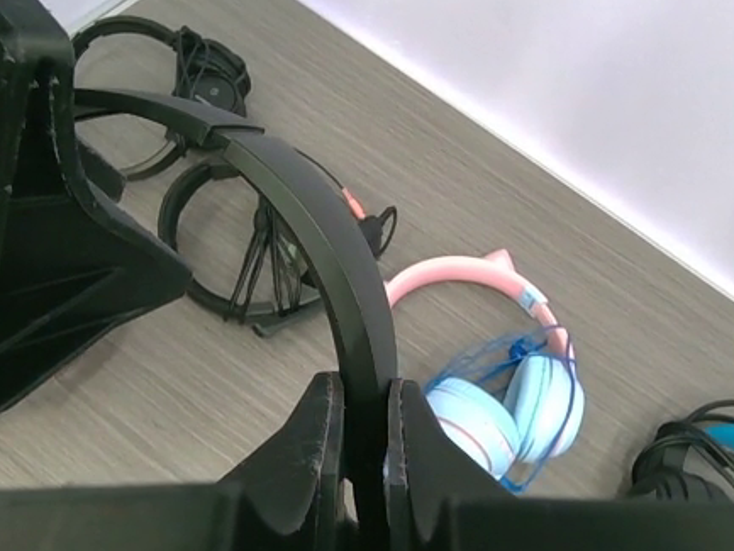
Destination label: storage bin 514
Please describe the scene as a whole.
A black gripper grasps a dark curved headband in the foreground. Beneath it, black headphones with bundled cables and a pink and light blue pair lie on a greyish wood-grain surface. A pale, plain area fills the upper right, and another dark item with cables is partly visible at the right edge.

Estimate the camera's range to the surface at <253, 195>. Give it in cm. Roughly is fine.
~65cm

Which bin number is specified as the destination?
Bin 514

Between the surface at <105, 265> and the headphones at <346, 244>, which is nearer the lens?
the headphones at <346, 244>

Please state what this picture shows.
The picture shows a black gripper holding a dark headband above a wood-grain surface on which several pairs of headphones are lying.

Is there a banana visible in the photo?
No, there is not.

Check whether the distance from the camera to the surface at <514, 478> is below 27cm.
no

